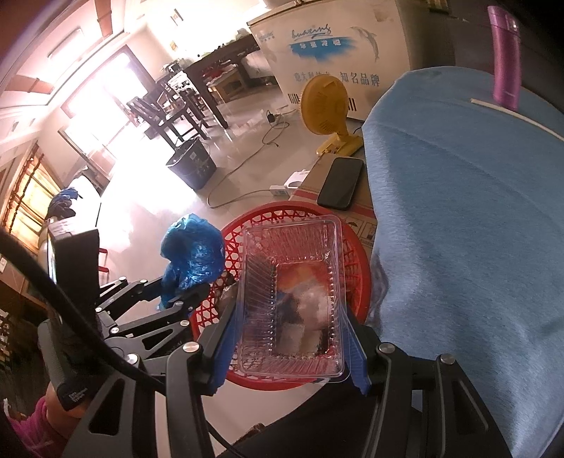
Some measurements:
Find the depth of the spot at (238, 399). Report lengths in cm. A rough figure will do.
Approximately 71 centimeters
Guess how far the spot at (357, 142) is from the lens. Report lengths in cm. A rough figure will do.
Approximately 102 centimeters
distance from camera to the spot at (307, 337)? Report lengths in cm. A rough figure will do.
Approximately 12 centimeters
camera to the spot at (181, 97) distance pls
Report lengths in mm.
Approximately 1938 millimeters
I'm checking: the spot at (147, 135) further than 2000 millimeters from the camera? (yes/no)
Yes
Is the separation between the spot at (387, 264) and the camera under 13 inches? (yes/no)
Yes
